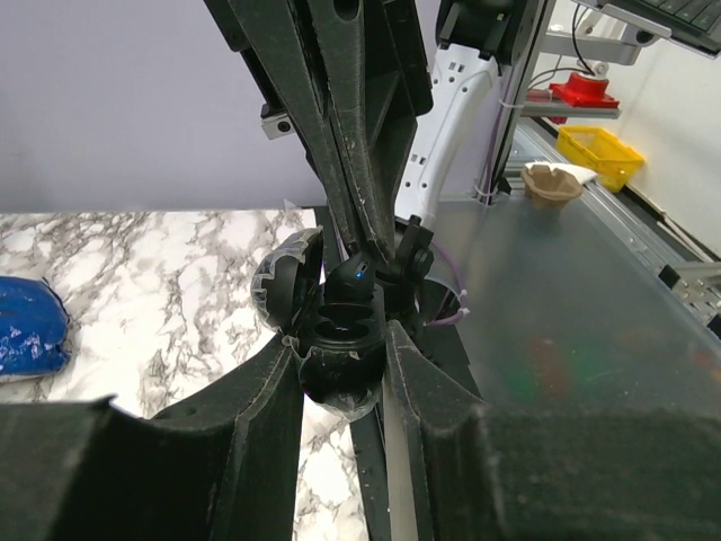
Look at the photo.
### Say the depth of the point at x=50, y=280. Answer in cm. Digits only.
58.1

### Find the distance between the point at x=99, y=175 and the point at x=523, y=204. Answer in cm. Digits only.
75.2

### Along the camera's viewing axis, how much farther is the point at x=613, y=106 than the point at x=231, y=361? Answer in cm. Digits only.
78.0

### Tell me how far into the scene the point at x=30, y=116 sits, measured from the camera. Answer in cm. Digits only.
63.8

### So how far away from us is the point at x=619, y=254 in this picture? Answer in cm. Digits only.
75.5

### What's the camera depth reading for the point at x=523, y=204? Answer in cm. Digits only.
85.1

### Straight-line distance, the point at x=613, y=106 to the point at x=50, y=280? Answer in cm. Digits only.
144.9

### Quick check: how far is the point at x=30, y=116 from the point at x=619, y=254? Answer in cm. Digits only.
95.5

